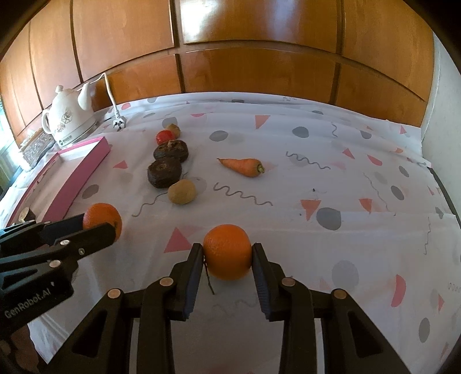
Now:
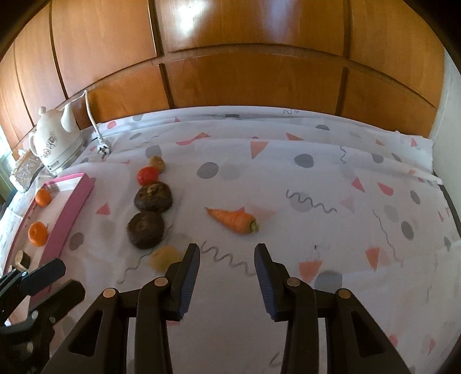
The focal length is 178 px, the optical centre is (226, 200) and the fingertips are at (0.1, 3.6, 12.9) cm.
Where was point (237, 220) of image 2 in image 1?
[245, 164]
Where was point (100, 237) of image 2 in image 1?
[117, 184]
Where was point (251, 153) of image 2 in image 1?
[255, 124]
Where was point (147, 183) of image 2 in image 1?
[165, 141]
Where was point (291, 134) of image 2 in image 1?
[290, 114]
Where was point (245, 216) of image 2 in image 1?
[252, 160]
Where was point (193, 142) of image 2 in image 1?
[206, 115]
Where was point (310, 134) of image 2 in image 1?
[306, 115]
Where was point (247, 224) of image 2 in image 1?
[255, 167]
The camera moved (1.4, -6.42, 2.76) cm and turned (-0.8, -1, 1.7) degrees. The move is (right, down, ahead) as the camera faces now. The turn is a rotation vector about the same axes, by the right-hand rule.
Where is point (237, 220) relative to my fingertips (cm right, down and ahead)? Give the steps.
Same point in image 1: (245, 164)
Lens distortion: small
With the camera's turn undone = (245, 164) rotated by (0.8, 1, -1.7) degrees = (247, 161)
Parallax in y = 161 - 220 = -59 px
Pixels from centre = 161 - 200 = -39 px
Depth = (focal length × move down - pixels from centre × move ahead) / parallax = (178 × (-6.42) - (-39) × 2.76) / (-59) = (-1142.76 - (-107.64)) / (-59) = -1035.12 / (-59) = 17.5 cm
Right of the camera = (x - centre x) × depth / focal length = (237 - 226) × 17.5 / 178 = 1.1 cm
Down from the camera = (y - centre y) × depth / focal length = (220 - 200) × 17.5 / 178 = 2.0 cm
Offset = (right, down, depth) - fingertips = (1.1, 2.0, 17.5) - (0.1, 3.6, 12.9) = (1.0, -1.6, 4.6) cm
Between the fingers? no
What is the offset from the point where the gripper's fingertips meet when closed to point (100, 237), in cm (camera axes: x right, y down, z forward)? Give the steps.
Same point in image 1: (117, 184)
Lens distortion: too large to triangulate
Estimated depth ≈ 17.6 cm
Right of the camera ≈ -15.6 cm
Down from the camera ≈ 4.6 cm
Offset = (right, down, depth) - fingertips = (-15.6, 4.6, 17.6) - (0.1, 3.6, 12.9) = (-15.7, 1.0, 4.7) cm
Between the fingers? no
